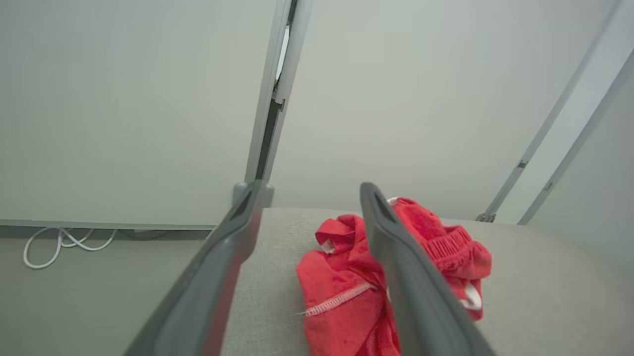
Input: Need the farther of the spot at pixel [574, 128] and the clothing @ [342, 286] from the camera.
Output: That would be the spot at pixel [574, 128].
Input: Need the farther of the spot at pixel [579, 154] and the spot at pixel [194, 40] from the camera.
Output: That would be the spot at pixel [579, 154].
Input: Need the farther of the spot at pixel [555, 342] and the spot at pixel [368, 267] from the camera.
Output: That would be the spot at pixel [555, 342].
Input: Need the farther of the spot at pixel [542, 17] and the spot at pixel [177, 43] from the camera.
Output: That would be the spot at pixel [542, 17].
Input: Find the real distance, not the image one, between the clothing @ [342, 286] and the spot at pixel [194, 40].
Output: Best guess: 568 mm.
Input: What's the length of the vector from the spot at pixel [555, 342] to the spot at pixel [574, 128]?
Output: Approximately 1047 mm.
